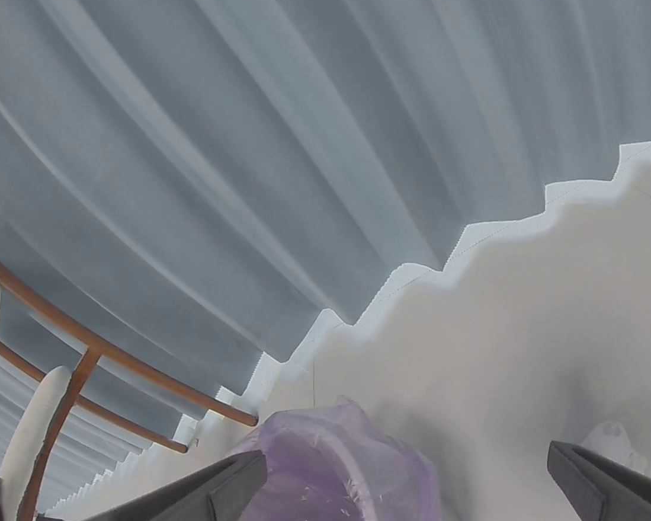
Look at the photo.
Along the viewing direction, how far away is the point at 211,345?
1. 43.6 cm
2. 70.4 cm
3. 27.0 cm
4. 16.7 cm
2
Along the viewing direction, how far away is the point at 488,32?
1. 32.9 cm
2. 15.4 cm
1
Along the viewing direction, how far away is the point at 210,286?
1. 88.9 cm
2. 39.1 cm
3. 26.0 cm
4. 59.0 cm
4
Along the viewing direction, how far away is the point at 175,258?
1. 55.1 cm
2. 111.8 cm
1
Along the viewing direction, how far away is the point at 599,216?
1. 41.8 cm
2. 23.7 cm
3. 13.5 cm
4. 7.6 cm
1
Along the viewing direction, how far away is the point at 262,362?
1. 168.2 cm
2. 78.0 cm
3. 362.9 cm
2
